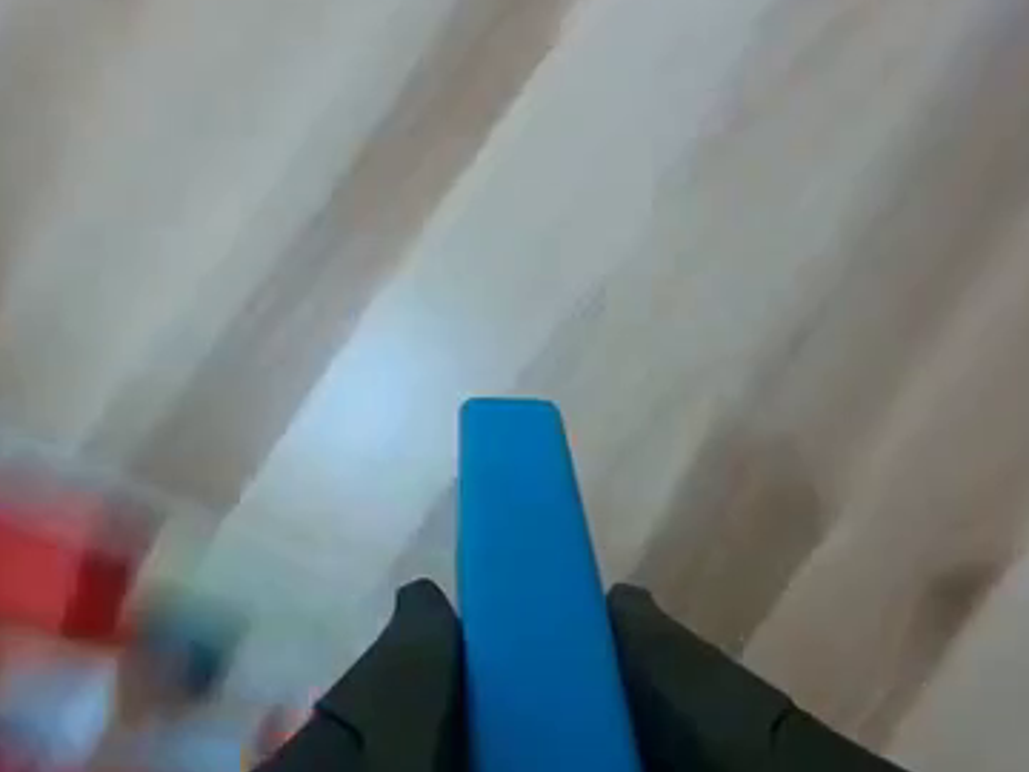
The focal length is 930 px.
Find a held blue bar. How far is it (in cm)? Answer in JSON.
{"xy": [544, 667], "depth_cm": 8.5}
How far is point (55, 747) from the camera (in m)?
0.20
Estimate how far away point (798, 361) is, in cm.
24.2
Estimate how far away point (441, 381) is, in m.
0.25
